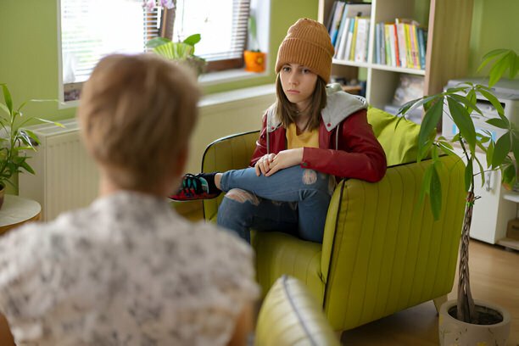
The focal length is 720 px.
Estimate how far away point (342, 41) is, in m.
4.238
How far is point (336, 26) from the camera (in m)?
4.277
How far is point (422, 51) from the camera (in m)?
3.832
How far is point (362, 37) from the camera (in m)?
4.133
